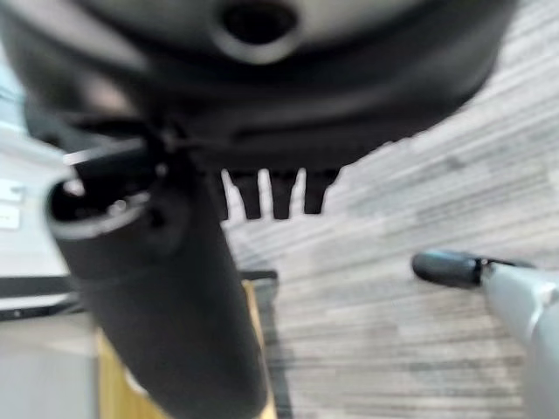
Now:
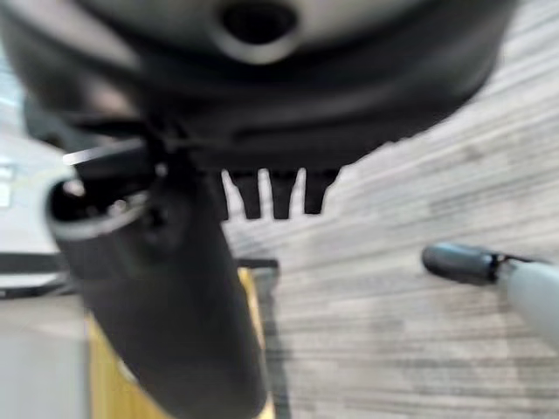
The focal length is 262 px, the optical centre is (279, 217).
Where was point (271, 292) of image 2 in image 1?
[271, 302]
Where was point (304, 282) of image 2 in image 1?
[302, 291]
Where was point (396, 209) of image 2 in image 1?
[386, 218]
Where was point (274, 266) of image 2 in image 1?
[274, 277]
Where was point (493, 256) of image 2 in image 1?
[477, 260]
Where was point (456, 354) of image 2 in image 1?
[449, 357]
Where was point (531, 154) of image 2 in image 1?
[509, 163]
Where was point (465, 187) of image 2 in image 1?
[449, 195]
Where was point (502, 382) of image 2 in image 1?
[494, 383]
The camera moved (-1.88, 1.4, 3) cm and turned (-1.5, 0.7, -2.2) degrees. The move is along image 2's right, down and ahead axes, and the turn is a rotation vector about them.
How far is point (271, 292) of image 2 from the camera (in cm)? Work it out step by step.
In image 1: (271, 302)
Lens distortion: small
Corrected for the turn = (271, 302) rotated by (1.5, -0.7, 2.2) degrees = (265, 294)
Parallax in x = 265 - 271 = -6 px, too small to triangulate
Depth by eye ~ 75.2 cm
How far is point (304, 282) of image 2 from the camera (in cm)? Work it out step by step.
In image 1: (302, 291)
Lens distortion: small
Corrected for the turn = (302, 291) rotated by (1.5, -0.7, 2.2) degrees = (296, 284)
Parallax in x = 296 - 304 = -8 px, too small to triangulate
Depth by eye ~ 68.7 cm
